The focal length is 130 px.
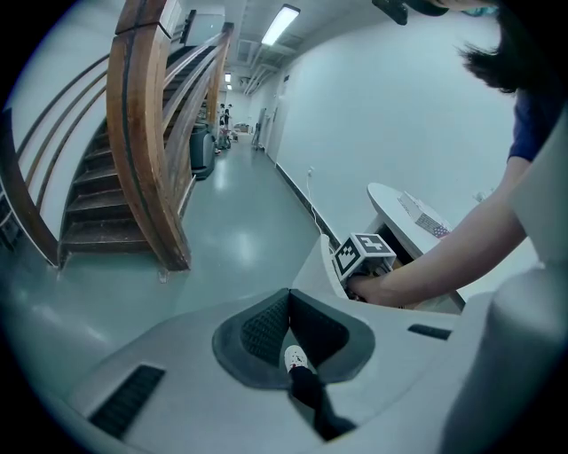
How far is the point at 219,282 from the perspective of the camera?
2.437ft

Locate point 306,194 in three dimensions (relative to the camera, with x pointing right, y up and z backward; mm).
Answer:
(247, 378, -1604)

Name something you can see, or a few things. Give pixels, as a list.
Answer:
- white shoe [293, 357]

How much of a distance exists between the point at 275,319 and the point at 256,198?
1552mm

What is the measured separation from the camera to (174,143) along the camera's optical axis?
2.451 ft

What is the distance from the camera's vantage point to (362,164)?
2.873 feet

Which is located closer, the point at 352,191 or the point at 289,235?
the point at 352,191

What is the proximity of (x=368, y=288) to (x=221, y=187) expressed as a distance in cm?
174.7

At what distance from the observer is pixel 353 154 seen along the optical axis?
0.936m

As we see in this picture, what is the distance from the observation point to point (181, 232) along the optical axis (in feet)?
2.156

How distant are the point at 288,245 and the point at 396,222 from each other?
0.927m

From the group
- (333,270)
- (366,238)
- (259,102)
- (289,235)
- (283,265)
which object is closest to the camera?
(333,270)

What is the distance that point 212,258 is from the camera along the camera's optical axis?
0.846 meters

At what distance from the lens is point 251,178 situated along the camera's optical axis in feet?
6.247

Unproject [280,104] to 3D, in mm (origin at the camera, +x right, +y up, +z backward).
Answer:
(-115, 2520, -2212)

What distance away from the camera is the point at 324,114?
1.173m

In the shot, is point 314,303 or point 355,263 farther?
point 355,263

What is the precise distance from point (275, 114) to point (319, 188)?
2.427 metres
